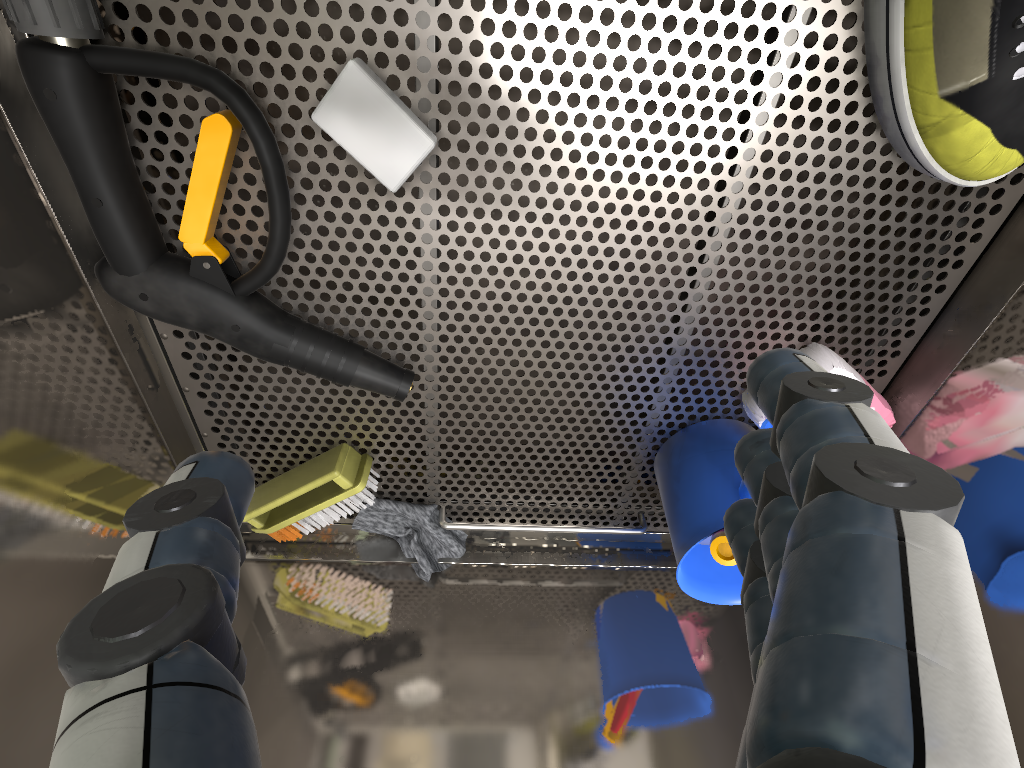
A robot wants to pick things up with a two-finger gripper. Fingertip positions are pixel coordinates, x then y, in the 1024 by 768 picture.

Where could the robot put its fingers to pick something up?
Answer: [[348, 164], [411, 83]]

